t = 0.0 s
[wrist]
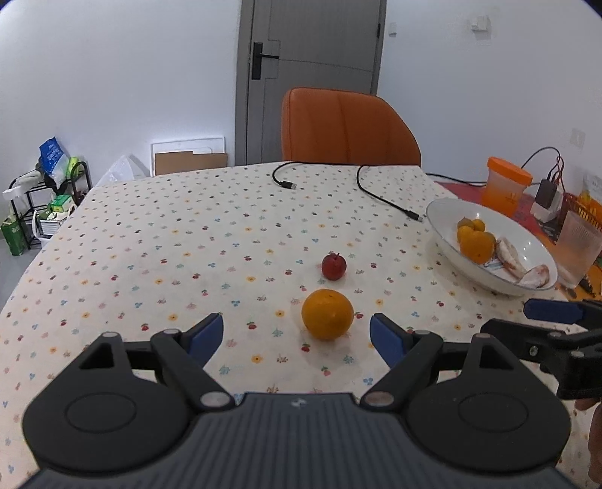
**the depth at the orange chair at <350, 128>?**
Approximately 0.712 m

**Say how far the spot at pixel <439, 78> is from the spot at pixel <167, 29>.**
Approximately 1.474 m

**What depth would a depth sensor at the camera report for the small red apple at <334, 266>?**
Approximately 0.262 m

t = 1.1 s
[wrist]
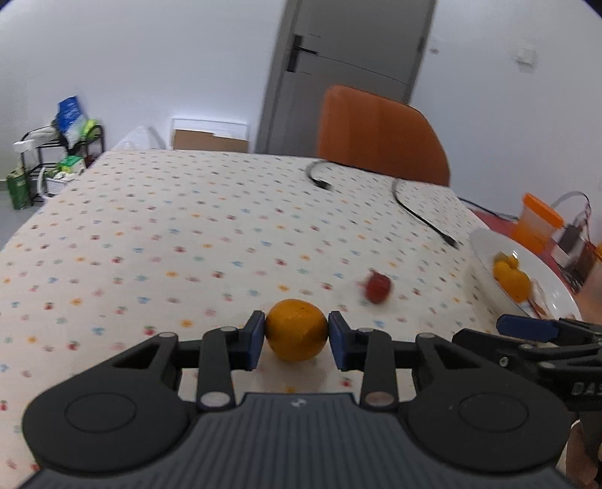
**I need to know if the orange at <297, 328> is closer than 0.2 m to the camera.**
Yes

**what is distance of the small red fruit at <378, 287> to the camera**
Approximately 0.223 m

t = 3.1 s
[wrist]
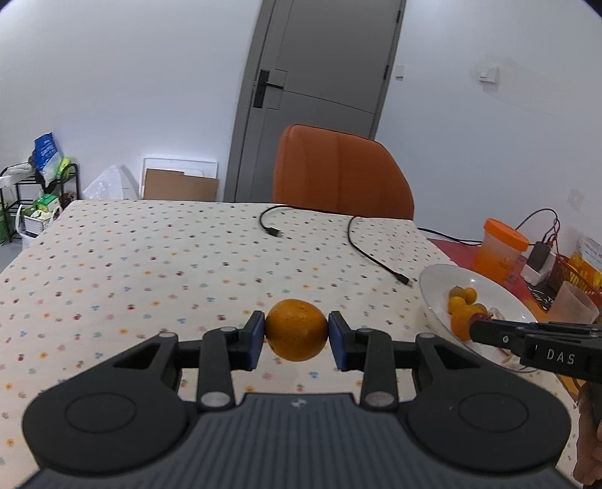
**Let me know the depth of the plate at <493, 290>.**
Approximately 0.348 m

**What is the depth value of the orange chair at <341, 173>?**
Approximately 0.717 m

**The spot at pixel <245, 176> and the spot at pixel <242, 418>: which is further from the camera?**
The spot at pixel <245, 176>

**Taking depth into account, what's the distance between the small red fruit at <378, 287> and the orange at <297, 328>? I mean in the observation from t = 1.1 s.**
Approximately 0.111 m

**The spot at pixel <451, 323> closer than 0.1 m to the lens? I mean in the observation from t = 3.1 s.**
No

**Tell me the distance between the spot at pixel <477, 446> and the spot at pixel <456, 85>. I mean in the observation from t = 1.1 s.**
Approximately 1.595 m

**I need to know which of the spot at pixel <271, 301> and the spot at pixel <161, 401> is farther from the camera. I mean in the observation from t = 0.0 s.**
The spot at pixel <271, 301>

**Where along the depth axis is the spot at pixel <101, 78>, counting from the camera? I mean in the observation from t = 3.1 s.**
Approximately 1.091 m

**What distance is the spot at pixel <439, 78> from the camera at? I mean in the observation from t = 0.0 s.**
Approximately 1.028 m

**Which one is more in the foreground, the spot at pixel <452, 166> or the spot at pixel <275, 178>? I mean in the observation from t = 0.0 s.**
The spot at pixel <275, 178>

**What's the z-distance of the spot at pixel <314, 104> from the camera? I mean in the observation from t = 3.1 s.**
Approximately 1.519 m

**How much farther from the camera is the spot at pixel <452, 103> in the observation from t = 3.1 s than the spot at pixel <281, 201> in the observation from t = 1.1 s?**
0.691 m

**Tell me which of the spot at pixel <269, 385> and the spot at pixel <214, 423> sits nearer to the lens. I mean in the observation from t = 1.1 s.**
The spot at pixel <214, 423>

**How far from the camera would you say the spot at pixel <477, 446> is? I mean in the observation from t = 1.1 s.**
Approximately 0.038 m

